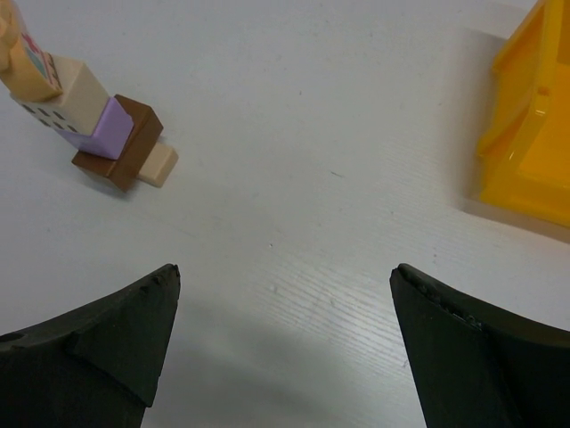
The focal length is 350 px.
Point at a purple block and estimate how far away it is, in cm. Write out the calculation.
Pixel: (113, 128)
Edges: (78, 149), (130, 118)
Size in pixels = √((130 - 78)² + (149 - 118)²) = 61 px
Actual size ≈ 3.8 cm
Distance = focal length · actual size / size in pixels = 350 · 3.8 / 61 = 21.8 cm
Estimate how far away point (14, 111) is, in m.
0.29
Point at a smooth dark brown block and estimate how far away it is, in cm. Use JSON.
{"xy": [119, 173], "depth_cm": 23.6}
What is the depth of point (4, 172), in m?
0.27
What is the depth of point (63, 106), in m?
0.17
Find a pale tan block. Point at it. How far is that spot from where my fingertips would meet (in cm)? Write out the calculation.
Where the fingertips would meet: pixel (284, 271), depth ≈ 14.9 cm
Pale tan block: pixel (161, 160), depth ≈ 26.3 cm
Forward = object depth - fingertip depth = 26.3 - 14.9 = 11.4 cm
Right of the fingertips ≈ -9.4 cm
Down from the fingertips ≈ -6.5 cm
Straight-line distance = √(forward² + right² + down²) = √(11.4² + (-9.4)² + (-6.5)²) = 16.1 cm
